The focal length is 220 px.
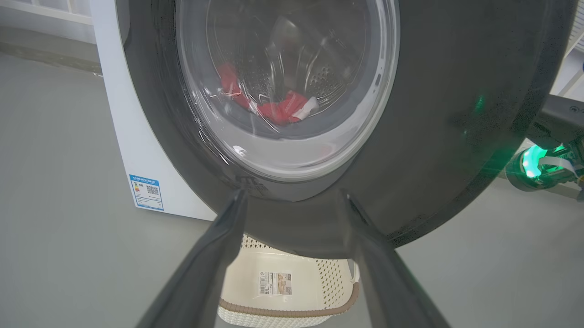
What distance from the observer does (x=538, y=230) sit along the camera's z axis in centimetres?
96.0

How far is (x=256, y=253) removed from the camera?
0.56 meters

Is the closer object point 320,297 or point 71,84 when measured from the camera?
point 320,297

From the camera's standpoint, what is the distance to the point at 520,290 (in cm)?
66.9

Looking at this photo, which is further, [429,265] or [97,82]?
[97,82]

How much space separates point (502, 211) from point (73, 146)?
1744 mm

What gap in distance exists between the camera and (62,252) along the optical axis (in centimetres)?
45.5

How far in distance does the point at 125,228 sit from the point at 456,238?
1.04 meters

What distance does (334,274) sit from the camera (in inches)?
19.52

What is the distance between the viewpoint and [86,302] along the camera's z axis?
0.40 meters

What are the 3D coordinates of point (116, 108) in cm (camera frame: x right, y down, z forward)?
(-31.8, -9.4, 39.1)

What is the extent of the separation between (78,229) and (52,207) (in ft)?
0.36

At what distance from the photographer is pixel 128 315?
404 millimetres

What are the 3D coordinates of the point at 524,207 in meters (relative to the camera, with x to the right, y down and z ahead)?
(1.185, 0.237, 1.086)

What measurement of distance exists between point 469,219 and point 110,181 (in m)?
1.30

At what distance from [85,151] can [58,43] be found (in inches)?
21.40

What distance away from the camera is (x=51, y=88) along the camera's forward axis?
0.78 meters

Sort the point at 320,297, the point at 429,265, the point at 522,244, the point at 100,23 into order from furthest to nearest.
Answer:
the point at 522,244 > the point at 429,265 > the point at 320,297 > the point at 100,23

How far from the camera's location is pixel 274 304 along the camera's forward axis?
477 millimetres

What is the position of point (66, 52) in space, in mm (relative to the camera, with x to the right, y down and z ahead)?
(-885, -428, 815)

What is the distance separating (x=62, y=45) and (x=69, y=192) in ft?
2.25

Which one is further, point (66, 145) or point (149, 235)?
point (66, 145)

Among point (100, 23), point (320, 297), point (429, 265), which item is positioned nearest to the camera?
point (100, 23)
